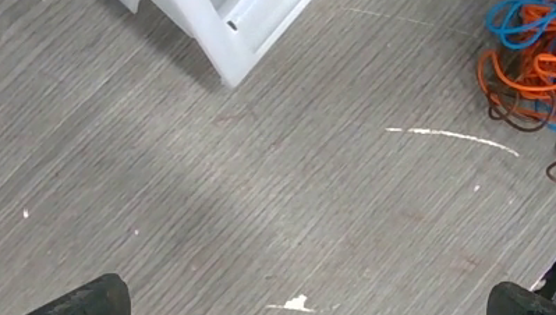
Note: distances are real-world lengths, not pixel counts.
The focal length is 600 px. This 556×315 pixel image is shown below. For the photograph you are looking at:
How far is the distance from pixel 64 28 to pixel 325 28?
0.377ft

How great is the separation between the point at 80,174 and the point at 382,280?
0.152 m

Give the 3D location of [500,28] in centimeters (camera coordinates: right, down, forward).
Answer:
(10.8, -6.2, 29.0)

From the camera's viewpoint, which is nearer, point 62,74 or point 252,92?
point 62,74

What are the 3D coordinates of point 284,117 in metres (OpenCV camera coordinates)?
(0.004, -0.018, 0.286)

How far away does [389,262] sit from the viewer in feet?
0.986

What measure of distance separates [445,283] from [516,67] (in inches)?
4.53

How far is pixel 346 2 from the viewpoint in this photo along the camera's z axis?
294mm

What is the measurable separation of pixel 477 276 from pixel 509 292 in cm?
19.7

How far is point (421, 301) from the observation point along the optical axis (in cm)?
30.6

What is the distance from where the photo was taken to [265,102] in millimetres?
283

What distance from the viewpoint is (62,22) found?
261mm

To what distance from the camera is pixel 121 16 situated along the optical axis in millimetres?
267

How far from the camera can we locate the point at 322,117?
0.291 m

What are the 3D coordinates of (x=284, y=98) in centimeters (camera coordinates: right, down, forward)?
(0.4, -2.7, 28.6)

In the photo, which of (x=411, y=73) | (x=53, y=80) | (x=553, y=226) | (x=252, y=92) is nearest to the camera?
(x=53, y=80)

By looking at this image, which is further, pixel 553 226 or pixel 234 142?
pixel 553 226

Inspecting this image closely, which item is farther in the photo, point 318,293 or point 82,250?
point 318,293

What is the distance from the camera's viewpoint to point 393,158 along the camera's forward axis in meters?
0.300

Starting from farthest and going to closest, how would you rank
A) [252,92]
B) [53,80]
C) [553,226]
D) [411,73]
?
[553,226]
[411,73]
[252,92]
[53,80]

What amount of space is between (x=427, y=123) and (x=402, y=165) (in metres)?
0.025

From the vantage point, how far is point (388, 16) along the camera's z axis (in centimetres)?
29.9

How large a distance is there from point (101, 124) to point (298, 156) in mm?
90
